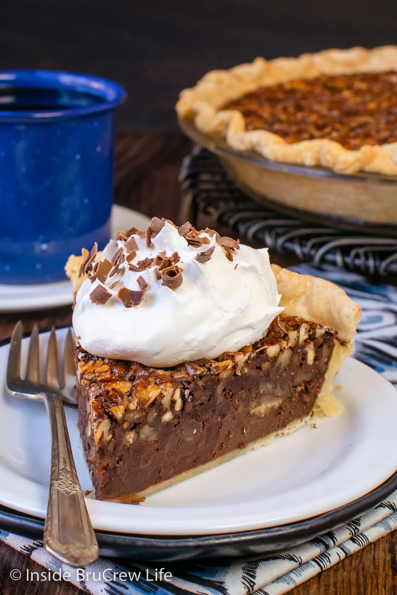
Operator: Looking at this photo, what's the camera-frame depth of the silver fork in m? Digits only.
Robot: 0.319
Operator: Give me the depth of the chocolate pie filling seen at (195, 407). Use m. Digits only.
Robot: 0.357
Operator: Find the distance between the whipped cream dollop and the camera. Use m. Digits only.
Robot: 0.351
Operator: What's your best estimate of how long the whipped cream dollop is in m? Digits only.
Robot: 0.074
